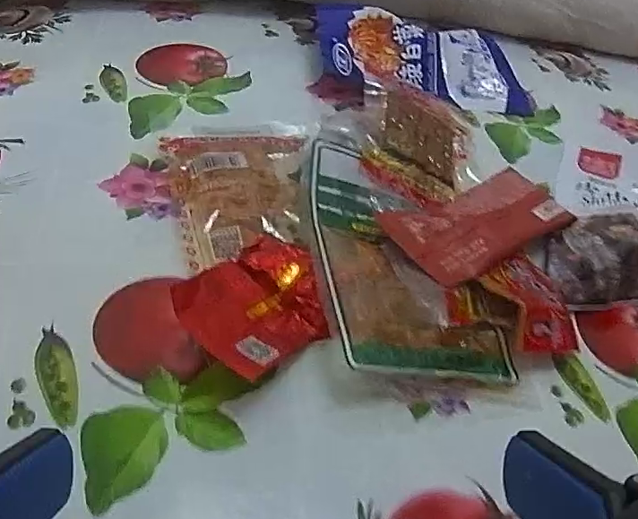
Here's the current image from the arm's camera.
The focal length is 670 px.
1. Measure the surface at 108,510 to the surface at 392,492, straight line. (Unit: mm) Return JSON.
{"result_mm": 115}
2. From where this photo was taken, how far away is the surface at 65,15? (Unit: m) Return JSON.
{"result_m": 0.519}
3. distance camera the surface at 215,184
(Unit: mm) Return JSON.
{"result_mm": 374}
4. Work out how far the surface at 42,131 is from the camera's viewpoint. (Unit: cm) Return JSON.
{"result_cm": 39.8}
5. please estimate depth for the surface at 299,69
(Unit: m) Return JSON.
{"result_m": 0.504}
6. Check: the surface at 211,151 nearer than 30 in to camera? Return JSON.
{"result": true}
